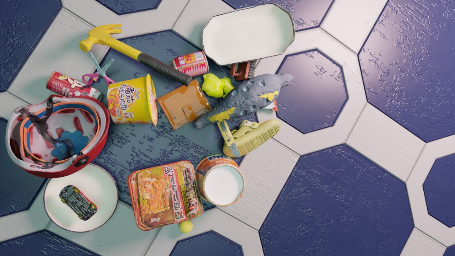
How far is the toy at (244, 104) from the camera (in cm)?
93.7
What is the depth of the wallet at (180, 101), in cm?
96.3
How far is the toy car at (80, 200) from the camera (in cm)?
86.7
